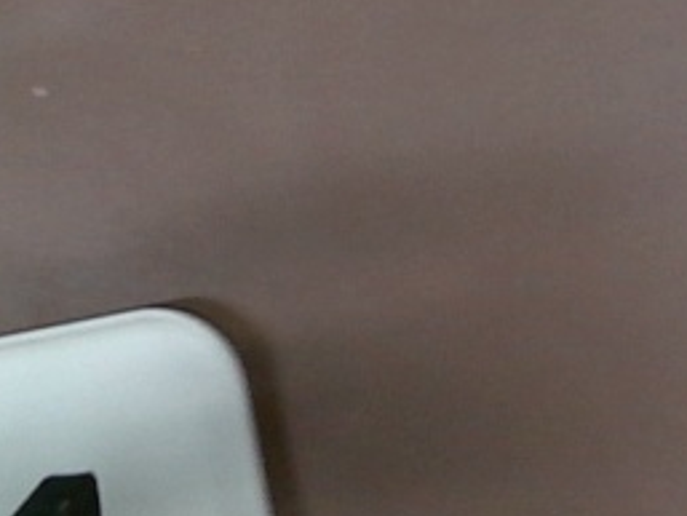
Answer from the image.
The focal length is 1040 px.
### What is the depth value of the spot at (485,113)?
37.0cm

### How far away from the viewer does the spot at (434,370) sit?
38.5cm

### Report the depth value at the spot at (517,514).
38.4cm

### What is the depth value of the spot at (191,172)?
40.2cm

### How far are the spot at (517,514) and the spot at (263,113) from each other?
17.3cm

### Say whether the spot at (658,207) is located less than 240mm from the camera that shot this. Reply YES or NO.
NO

